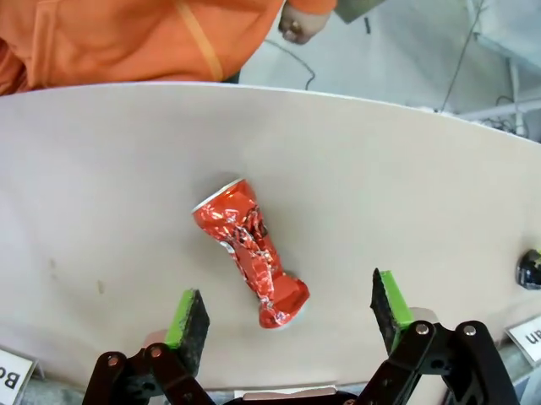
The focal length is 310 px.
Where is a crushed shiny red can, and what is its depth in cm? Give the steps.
Location: (230, 215)
Edge pixels: (216, 192), (294, 317)
Apparent size = √((294 - 216)² + (317 - 192)²) = 147 px
Real size ≈ 11.2 cm
Distance = focal length × real size / apparent size = 310 × 11.2 / 147 = 23.6 cm
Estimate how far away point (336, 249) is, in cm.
28.0
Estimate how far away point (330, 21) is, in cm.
117.7
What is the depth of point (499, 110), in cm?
101.1
